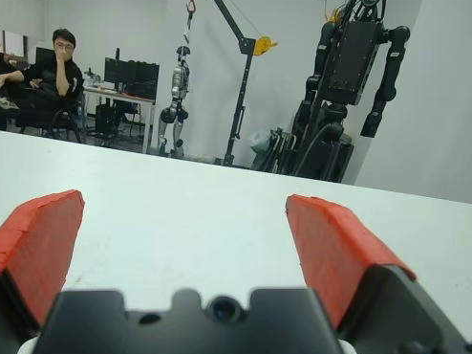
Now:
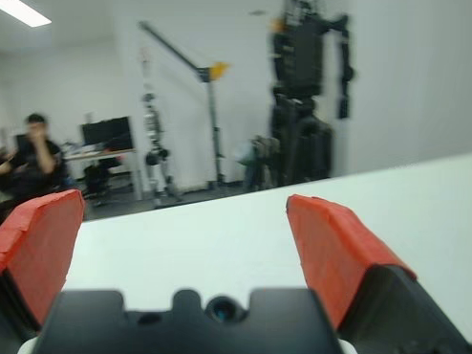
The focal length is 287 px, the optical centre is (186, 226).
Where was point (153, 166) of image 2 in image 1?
[167, 125]
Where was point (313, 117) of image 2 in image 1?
[340, 125]
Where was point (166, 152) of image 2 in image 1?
[185, 114]
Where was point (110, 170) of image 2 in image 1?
[123, 116]
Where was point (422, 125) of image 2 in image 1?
[438, 168]
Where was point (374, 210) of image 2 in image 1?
[361, 217]
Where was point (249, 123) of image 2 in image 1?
[274, 112]
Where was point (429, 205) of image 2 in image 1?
[415, 229]
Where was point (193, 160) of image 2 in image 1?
[208, 131]
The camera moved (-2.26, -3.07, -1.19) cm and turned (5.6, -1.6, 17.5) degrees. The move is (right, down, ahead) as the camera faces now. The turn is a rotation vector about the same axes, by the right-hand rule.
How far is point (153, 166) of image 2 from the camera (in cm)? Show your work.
In image 1: (167, 125)
Lens distortion: small
Corrected for the turn = (167, 125) rotated by (-5.6, 1.6, -17.5) degrees = (151, 164)
Disparity in x = 151 − 153 = -2 px, too small to triangulate
Depth ≈ 357.2 cm
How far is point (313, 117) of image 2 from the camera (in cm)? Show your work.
In image 1: (340, 125)
Lens distortion: small
Corrected for the turn = (340, 125) rotated by (-5.6, 1.6, -17.5) degrees = (312, 113)
Disparity in y = 113 − 117 = -4 px, too small to triangulate
Depth ≈ 233.7 cm
